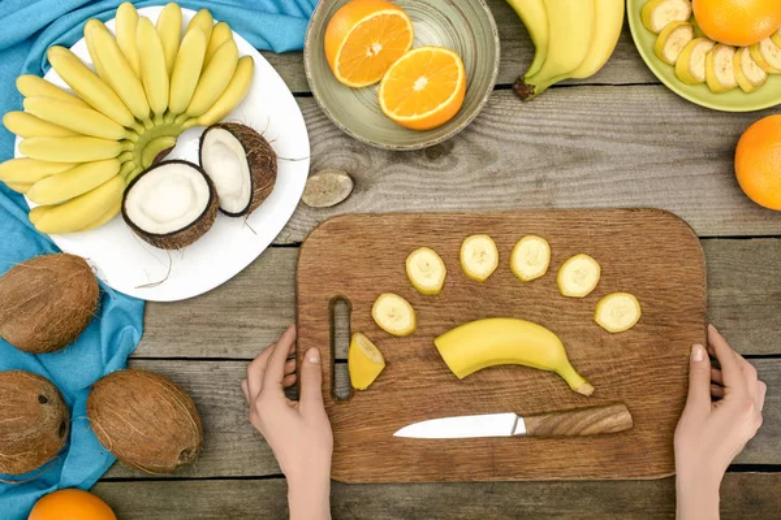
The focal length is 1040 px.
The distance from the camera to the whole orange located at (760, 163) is 92.4 centimetres.
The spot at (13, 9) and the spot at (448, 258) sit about 48.0 centimetres from each other.
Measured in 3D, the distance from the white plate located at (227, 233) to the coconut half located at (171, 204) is 7.8 centimetres.
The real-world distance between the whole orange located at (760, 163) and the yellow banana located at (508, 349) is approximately 27.9 centimetres.
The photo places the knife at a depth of 94.6 centimetres.
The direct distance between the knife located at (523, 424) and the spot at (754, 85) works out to 38.0 centimetres.
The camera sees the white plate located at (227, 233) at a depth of 97.0 centimetres.
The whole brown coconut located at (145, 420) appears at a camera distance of 90.9 centimetres.
